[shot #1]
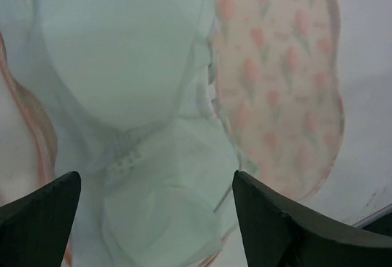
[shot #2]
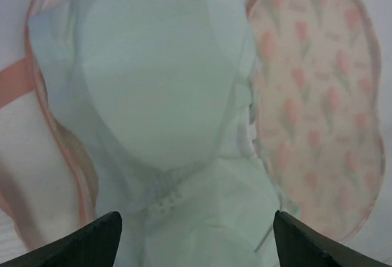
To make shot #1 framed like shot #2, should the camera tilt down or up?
up
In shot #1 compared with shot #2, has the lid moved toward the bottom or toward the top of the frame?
toward the top
